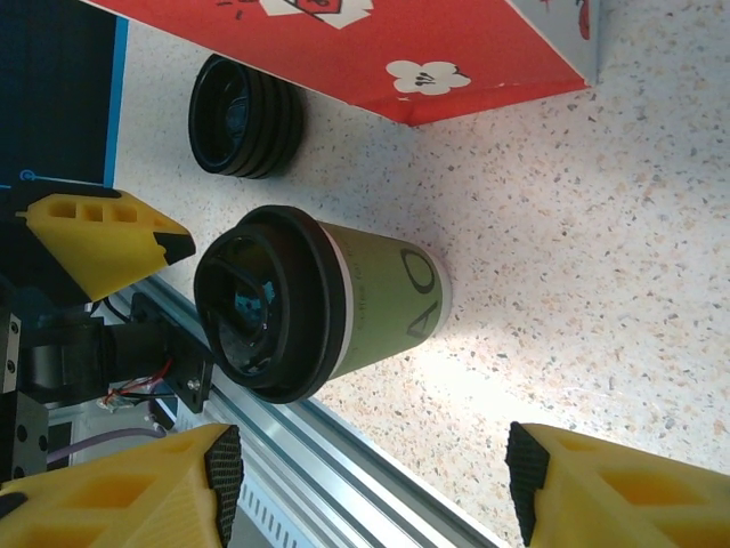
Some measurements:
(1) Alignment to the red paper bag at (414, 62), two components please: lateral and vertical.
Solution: 1.8cm right, 7.1cm up.
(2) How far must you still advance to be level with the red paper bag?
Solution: 14.1cm.
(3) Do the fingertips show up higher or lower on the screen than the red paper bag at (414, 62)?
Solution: Lower.
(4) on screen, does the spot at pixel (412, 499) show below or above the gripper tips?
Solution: Below.
